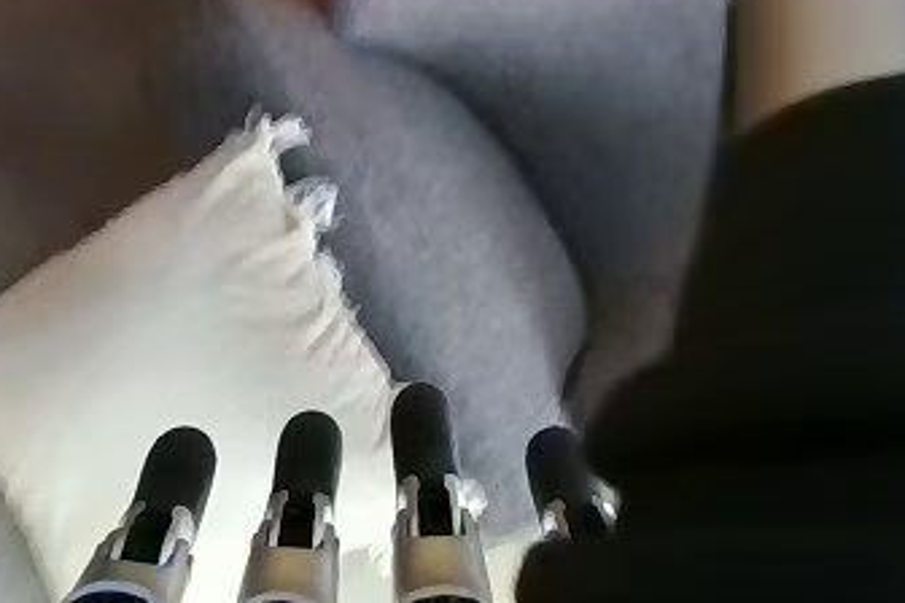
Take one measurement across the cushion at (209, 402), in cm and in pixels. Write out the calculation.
Real span: about 32.5 cm
Edges: (15, 510), (354, 322)
Span in pixels = sqrt((354 - 15)^2 + (510 - 322)^2) = 388 px
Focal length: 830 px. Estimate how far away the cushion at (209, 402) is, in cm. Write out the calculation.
Depth = focal length * real span / span in pixels = 830 * 32.5 / 388 = 69.5 cm
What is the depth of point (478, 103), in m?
1.227
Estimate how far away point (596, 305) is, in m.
1.110
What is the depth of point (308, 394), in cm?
65.8
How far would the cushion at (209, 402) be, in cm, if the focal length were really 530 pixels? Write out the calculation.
Depth = focal length * real span / span in pixels = 530 * 32.5 / 388 = 44.4 cm
